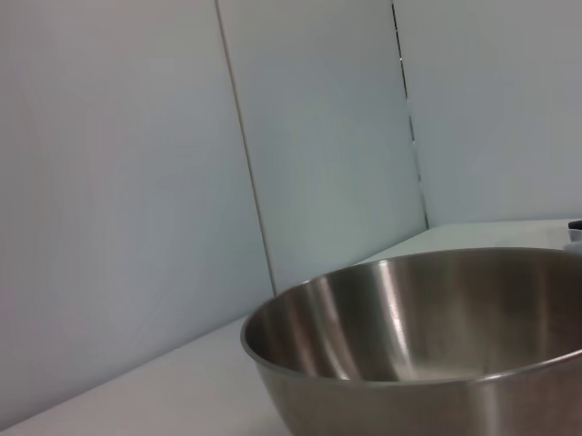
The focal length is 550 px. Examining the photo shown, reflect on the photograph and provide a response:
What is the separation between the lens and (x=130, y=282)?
1.901 ft

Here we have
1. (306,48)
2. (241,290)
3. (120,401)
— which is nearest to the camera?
(120,401)

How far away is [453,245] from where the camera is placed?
785 mm

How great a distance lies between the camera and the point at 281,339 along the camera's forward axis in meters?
0.354

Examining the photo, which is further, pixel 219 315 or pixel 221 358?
pixel 219 315

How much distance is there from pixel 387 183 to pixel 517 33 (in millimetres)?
283

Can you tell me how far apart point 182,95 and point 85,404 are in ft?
1.108

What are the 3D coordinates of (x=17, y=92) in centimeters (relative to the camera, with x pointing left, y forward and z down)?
(24.2, 50.8, -11.7)

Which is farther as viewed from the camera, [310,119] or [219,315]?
[310,119]

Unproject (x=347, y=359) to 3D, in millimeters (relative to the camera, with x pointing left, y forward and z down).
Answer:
(-43, 384, 96)

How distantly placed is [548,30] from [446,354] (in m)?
0.562

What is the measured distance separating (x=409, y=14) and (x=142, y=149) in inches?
21.16

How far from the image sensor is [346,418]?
0.229 metres

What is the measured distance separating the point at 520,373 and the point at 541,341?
158mm

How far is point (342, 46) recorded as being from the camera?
0.826 metres

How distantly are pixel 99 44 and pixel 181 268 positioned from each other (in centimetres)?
24.9

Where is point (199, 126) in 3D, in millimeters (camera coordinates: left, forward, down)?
(99, 643, -109)

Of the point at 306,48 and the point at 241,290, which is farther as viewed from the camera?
the point at 306,48

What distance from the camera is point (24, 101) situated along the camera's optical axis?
1.677 feet

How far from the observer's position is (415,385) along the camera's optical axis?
0.211 m

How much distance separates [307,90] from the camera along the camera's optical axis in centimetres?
77.1

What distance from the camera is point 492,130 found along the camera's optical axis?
84.8 centimetres

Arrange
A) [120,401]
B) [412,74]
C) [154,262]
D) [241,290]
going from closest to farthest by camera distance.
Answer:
[120,401]
[154,262]
[241,290]
[412,74]
